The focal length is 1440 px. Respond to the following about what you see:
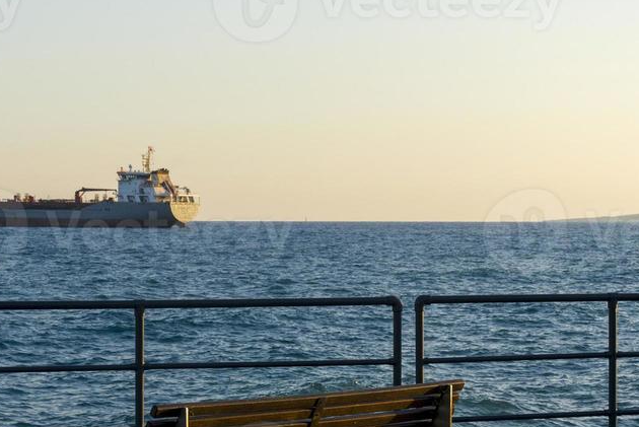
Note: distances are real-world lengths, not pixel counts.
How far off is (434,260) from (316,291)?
27117mm

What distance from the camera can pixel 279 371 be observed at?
30.1 m

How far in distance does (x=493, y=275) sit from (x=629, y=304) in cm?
1296

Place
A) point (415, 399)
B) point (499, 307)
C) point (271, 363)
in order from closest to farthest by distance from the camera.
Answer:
point (415, 399), point (271, 363), point (499, 307)

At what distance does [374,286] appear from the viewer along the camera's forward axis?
181 feet

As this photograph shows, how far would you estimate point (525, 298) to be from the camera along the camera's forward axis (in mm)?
7286

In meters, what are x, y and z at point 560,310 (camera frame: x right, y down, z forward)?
(7.92, 3.21, 47.33)

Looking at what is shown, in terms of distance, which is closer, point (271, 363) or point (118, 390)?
point (271, 363)

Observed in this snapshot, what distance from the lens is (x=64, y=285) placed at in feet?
200

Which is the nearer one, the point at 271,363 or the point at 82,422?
the point at 271,363

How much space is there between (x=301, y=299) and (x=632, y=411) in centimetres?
209

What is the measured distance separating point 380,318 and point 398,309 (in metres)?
35.9

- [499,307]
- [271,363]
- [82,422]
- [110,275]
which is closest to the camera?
[271,363]

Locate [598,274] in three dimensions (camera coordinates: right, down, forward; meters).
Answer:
(12.69, 2.77, 65.40)

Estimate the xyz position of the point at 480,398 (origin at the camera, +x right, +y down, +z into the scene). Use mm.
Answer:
(2654, 3050, 23711)

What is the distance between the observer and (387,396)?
171 inches

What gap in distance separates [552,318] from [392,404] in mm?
39926

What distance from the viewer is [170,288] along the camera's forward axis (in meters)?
58.0

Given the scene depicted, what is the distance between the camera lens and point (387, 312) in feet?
140

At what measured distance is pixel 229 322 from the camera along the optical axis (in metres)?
42.2

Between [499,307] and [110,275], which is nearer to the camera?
[499,307]

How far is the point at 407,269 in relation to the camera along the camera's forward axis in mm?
67311

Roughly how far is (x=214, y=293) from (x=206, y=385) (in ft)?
94.6
